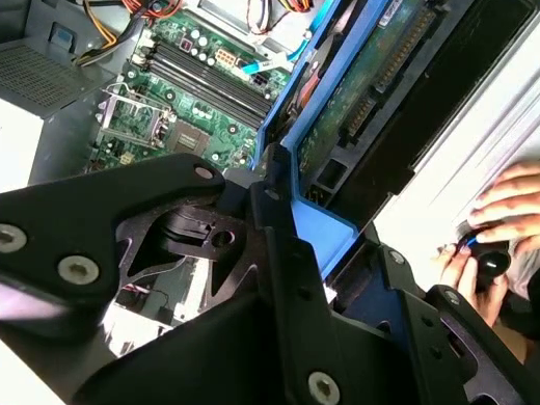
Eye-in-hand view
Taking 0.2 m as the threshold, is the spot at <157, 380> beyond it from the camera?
No
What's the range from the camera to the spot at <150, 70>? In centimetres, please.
About 42.8 cm.
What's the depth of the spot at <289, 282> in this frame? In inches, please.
I'd say 3.3 in.
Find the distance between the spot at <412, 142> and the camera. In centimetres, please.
I'd say 12.7 cm.
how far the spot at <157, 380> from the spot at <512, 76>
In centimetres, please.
I'd say 49.2 cm.
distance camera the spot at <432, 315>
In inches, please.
About 3.9 in from the camera.
